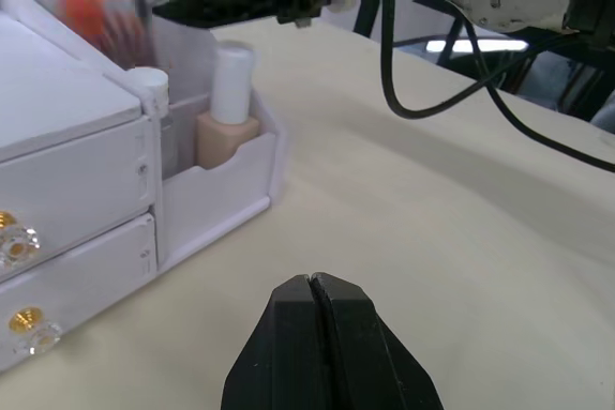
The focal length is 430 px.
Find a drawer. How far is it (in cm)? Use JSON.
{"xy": [71, 192], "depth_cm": 17.4}
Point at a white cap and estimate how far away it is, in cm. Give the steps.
Location: (230, 101)
Edges: (214, 81), (251, 85)
Size in the image = √((251 - 214)² + (85 - 81)²) = 37 px
True size ≈ 2.4 cm
Depth = focal length × true size / size in the image = 430 × 2.4 / 37 = 27.9 cm
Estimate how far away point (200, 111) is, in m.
0.270
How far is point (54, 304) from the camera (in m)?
0.200
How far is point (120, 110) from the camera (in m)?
0.184
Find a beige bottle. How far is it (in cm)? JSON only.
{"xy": [225, 127], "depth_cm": 27.5}
